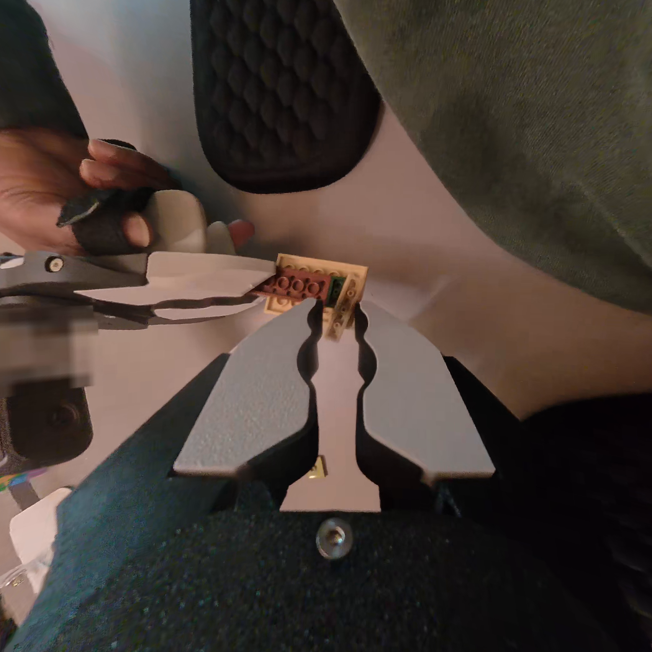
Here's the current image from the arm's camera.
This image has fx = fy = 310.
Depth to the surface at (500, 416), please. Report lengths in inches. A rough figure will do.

3 in

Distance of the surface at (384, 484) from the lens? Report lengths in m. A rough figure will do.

0.07 m

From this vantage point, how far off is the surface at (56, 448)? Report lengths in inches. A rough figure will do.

7 in

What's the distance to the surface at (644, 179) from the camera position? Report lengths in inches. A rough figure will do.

3 in

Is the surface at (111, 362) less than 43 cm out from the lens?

Yes

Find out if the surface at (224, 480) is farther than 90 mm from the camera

No

